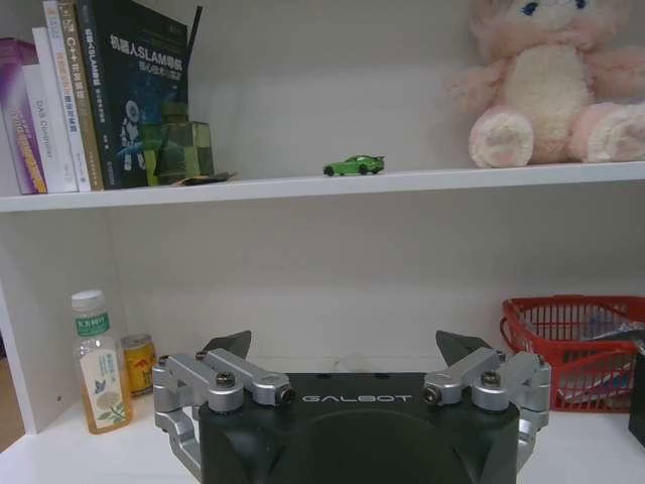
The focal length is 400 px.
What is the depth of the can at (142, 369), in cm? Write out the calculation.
Actual span ≈ 9.8 cm
Edges: (135, 335), (147, 392)
Span in the image = √((147 − 135)² + (392 − 335)²) = 58 px
Depth = focal length × actual span / span in the image = 400 × 9.8 / 58 = 67.6 cm
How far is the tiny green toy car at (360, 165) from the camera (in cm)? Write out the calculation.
Actual span ≈ 8.2 cm
Edges: (322, 167), (384, 164)
Span in the image = √((384 − 322)² + (167 − 164)²) = 62 px
Depth = focal length × actual span / span in the image = 400 × 8.2 / 62 = 52.9 cm
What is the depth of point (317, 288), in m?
0.733
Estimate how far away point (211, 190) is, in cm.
47.3
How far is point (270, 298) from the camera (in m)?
0.749
